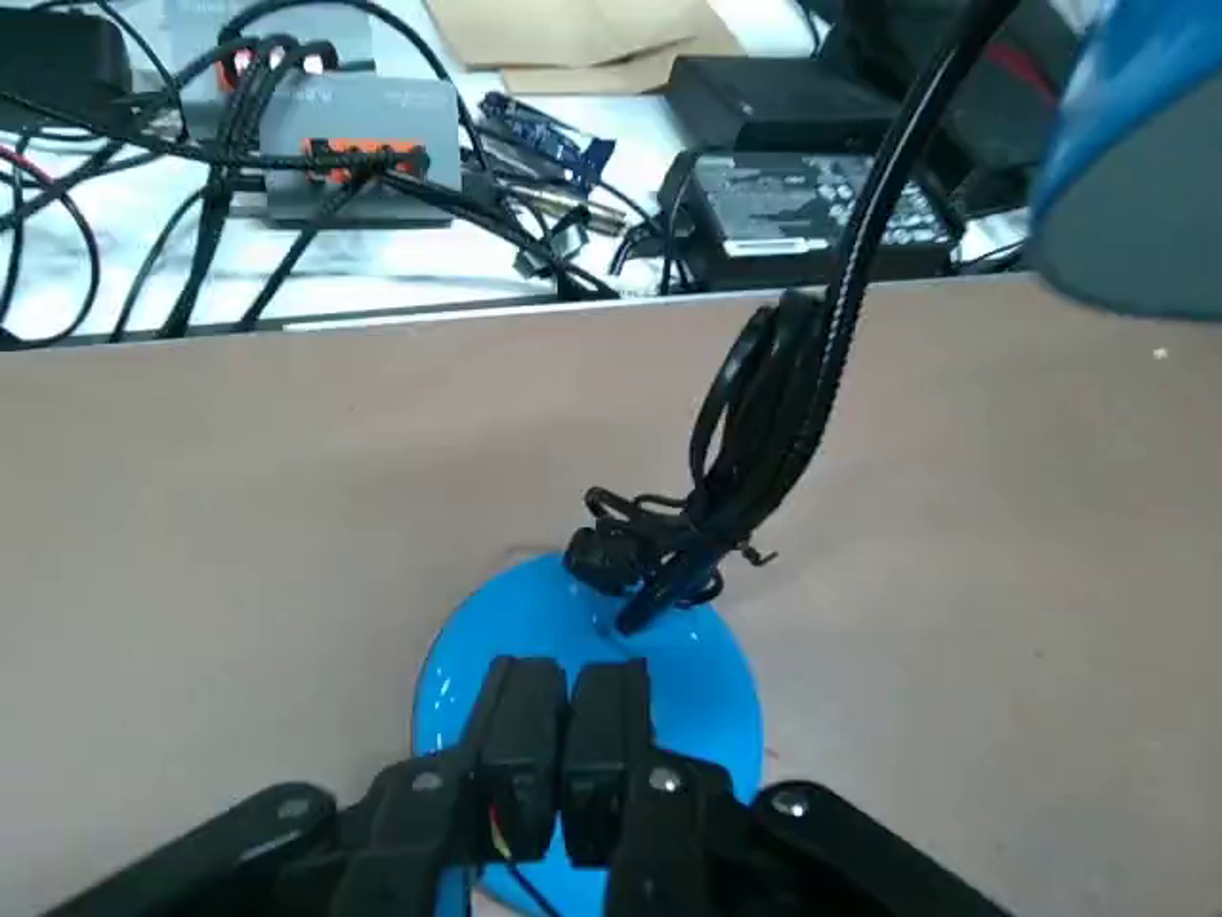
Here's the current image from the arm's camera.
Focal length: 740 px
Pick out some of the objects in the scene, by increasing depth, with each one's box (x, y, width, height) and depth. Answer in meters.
1. blue desk lamp: [412, 0, 810, 917], 0.100 m
2. black cable: [565, 0, 455, 632], 0.182 m
3. black cable: [158, 34, 146, 304], 0.305 m
4. black cable: [237, 174, 133, 157], 0.312 m
5. black cable: [380, 174, 239, 124], 0.340 m
6. gray metal box: [260, 73, 202, 152], 0.344 m
7. black power adapter: [0, 8, 132, 124], 0.344 m
8. black power adapter: [664, 55, 233, 98], 0.457 m
9. black cable: [951, 241, 74, 36], 0.540 m

